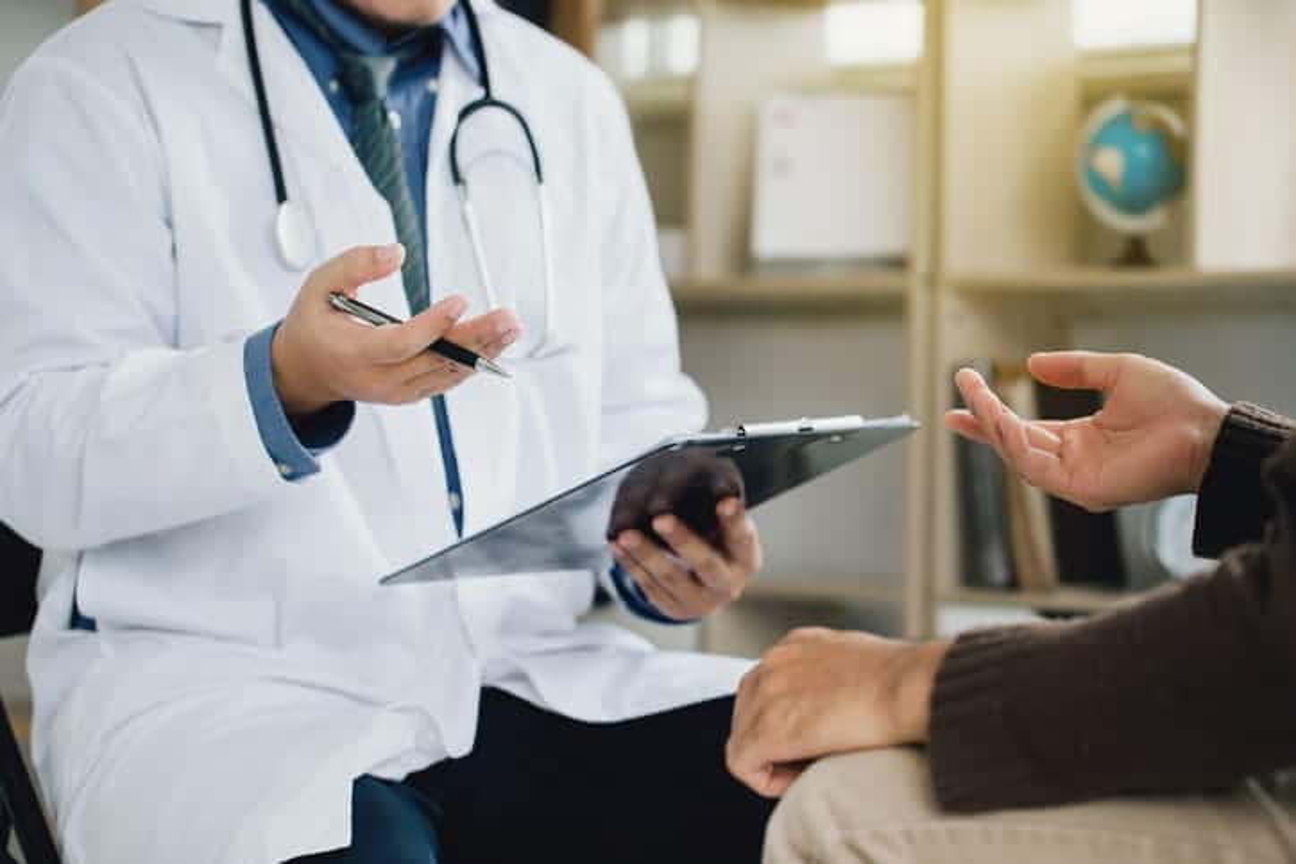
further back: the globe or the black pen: the globe
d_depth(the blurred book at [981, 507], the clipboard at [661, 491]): 1.15 meters
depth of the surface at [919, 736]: 1.13 meters
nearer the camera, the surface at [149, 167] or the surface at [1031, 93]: the surface at [149, 167]
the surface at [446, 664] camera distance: 1.56 meters
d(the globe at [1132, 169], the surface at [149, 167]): 1.35 meters
